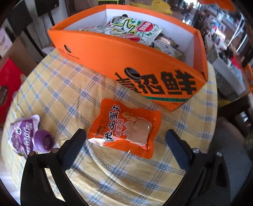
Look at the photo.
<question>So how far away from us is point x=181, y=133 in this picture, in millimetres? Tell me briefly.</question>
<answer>In camera coordinates, point x=181, y=133 has a depth of 111 millimetres.</answer>
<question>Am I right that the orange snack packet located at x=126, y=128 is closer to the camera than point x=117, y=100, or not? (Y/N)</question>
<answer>Y</answer>
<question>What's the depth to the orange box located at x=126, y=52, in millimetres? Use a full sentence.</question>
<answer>The orange box located at x=126, y=52 has a depth from the camera of 76 millimetres.</answer>
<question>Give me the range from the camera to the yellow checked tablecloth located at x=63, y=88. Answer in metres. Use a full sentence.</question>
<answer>In this image, the depth of the yellow checked tablecloth located at x=63, y=88 is roughly 0.135 metres.</answer>
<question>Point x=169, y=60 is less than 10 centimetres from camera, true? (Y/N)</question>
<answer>Y</answer>
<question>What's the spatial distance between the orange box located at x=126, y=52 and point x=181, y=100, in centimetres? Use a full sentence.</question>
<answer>The segment joining the orange box located at x=126, y=52 and point x=181, y=100 has a length of 7.3 centimetres.</answer>
